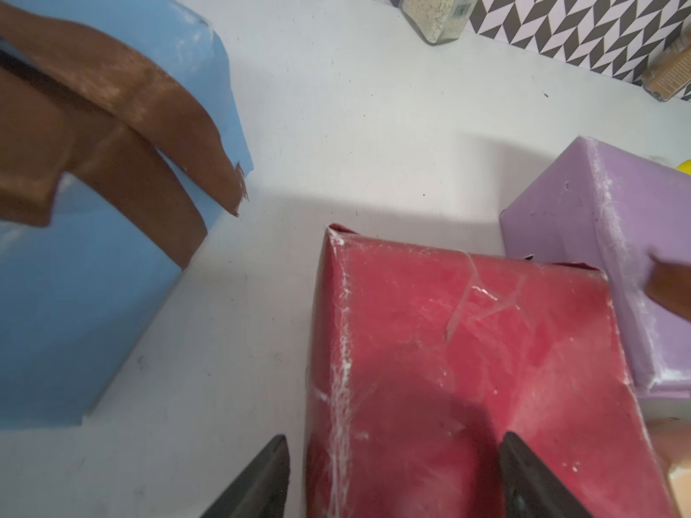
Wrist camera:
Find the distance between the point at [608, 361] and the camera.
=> Around 0.104 m.
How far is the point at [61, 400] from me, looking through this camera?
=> That's 0.104 m.
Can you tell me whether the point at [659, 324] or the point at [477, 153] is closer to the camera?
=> It looks like the point at [659, 324] is nearer.
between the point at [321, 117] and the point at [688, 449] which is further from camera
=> The point at [321, 117] is deeper.
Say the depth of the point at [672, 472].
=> It's about 0.118 m away.
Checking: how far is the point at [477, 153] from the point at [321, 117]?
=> Around 0.140 m, point to point.
